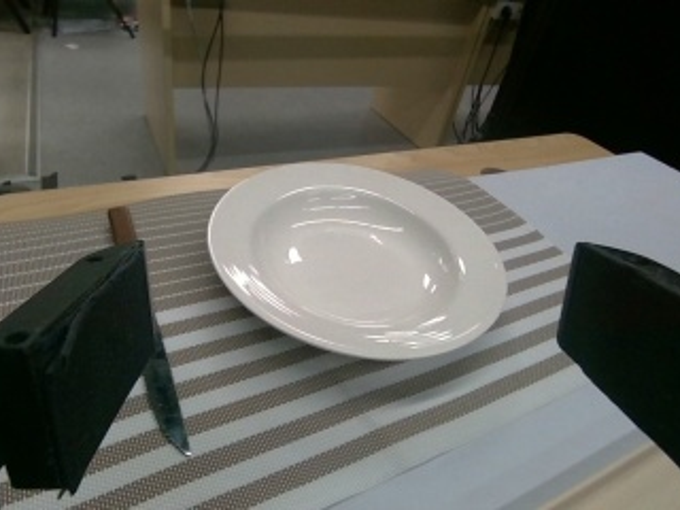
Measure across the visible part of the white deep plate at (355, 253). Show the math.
Actual span: about 20.8 cm
Edges: (208, 224), (505, 298)
Span in the image = sqrt((505 - 208)^2 + (298 - 224)^2) = 306 px
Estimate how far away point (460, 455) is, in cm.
25.1
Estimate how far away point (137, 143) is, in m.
1.758
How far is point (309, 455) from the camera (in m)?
0.239
